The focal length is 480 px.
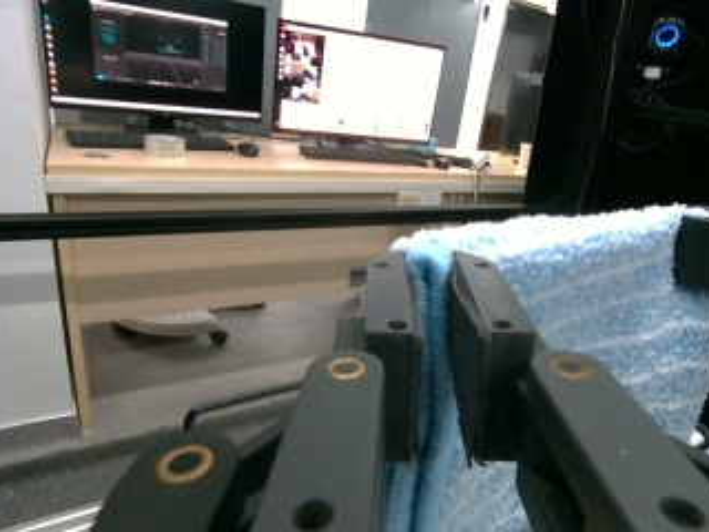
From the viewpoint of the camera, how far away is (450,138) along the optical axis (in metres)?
4.940

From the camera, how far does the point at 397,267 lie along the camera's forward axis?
0.105m

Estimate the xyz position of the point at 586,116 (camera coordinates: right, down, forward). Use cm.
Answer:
(66.5, -42.9, 134.2)

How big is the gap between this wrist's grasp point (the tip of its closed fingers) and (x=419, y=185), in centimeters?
148.3

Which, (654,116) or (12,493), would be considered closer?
(12,493)

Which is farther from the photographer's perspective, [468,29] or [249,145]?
[468,29]

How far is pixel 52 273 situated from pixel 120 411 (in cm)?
48.8

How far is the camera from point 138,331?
1715 mm

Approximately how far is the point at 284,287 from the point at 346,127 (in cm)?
63.5

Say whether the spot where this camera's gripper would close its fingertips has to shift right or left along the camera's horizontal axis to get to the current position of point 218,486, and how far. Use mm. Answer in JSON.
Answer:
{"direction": "left", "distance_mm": 30}

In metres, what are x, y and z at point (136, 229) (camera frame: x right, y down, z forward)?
(-0.403, -0.068, 0.910)

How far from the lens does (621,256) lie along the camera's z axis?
152 millimetres

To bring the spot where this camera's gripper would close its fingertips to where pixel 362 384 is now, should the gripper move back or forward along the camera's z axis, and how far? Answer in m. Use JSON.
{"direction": "back", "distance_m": 0.045}

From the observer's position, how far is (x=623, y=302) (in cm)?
15.9

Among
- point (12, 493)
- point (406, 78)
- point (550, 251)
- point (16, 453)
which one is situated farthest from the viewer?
point (406, 78)

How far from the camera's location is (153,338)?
180.4 cm

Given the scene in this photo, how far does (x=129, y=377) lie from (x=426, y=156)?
4.151 ft

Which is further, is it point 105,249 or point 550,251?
point 105,249

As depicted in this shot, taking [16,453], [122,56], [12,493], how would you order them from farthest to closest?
1. [122,56]
2. [16,453]
3. [12,493]

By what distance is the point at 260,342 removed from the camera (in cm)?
185.3

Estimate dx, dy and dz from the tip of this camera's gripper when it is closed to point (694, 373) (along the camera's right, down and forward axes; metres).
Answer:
(0.109, 0.032, 0.055)

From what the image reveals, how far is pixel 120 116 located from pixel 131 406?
90.2cm

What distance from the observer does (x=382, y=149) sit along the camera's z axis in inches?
69.49

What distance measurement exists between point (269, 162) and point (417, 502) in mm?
1372

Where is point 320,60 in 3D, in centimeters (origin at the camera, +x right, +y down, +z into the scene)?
(-11.2, -68.1, 160.1)

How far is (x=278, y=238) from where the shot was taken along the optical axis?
143.0cm

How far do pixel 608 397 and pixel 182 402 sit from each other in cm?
158.8
